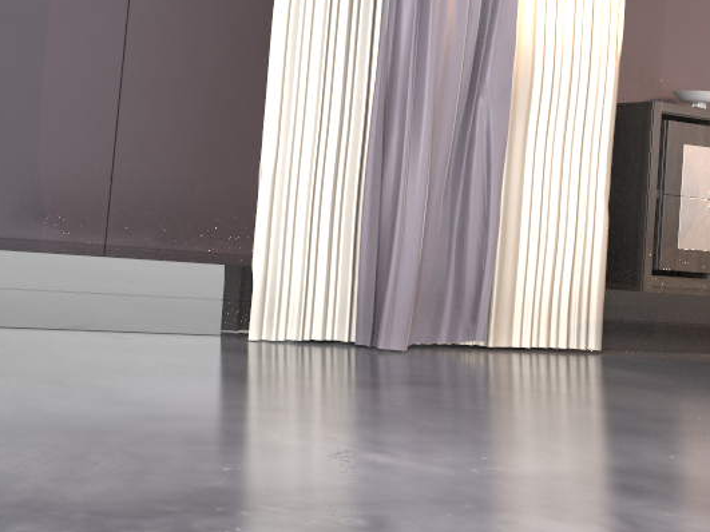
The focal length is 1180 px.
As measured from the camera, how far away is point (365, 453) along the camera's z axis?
9.46 feet

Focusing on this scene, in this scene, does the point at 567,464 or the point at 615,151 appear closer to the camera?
the point at 567,464

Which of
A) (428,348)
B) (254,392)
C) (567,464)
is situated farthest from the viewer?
(428,348)

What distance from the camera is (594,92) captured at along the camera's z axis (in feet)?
19.0

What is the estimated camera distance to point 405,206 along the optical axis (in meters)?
5.11

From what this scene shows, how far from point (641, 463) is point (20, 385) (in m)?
1.67

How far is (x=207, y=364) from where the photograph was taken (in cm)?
415

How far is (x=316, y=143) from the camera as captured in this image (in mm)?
5033

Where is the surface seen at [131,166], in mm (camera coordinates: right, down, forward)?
(-1116, -492, 5851)

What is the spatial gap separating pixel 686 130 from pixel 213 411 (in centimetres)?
470

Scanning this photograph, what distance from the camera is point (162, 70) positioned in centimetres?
589

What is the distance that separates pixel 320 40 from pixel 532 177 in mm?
1282

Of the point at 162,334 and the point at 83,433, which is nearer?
the point at 83,433

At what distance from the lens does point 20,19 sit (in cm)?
550

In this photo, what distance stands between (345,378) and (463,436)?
36.6 inches

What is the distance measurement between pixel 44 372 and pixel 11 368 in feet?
0.35

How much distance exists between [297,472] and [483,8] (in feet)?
10.8

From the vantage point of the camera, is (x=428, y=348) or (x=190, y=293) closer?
(x=190, y=293)

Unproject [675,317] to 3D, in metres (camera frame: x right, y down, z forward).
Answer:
(1.65, 0.25, 6.37)

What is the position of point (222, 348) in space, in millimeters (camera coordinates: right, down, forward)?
(-515, 317, 4641)

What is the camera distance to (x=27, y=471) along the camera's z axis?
2351 mm

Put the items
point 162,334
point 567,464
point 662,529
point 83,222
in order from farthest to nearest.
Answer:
point 83,222 → point 162,334 → point 567,464 → point 662,529

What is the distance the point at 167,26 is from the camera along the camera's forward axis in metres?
5.88
